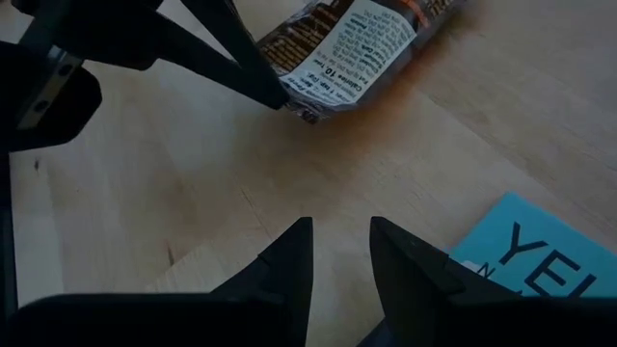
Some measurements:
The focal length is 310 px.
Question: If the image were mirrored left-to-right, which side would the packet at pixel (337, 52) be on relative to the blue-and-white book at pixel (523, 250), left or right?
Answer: right

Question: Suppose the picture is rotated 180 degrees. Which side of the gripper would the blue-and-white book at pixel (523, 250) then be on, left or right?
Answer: left

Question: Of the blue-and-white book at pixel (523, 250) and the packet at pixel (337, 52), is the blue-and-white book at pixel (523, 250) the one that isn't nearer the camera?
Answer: no

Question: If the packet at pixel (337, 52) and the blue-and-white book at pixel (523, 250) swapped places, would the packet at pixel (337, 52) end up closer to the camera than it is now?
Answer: yes

